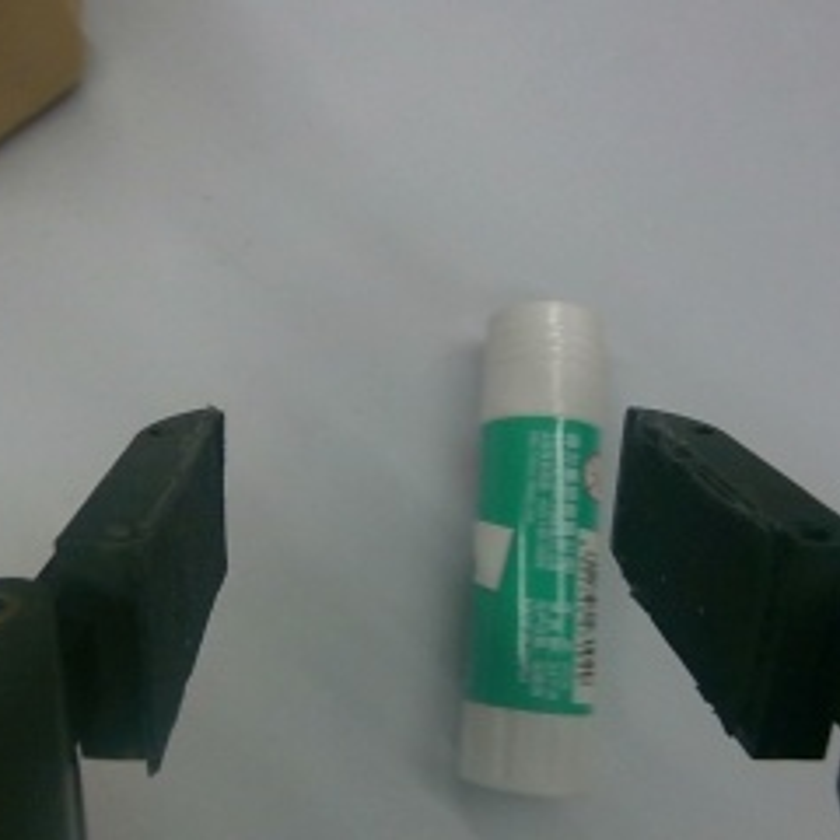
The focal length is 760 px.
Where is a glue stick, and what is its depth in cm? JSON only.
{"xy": [537, 540], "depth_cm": 14.6}
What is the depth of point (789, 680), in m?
0.071
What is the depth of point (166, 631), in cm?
7.4
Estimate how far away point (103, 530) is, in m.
0.070
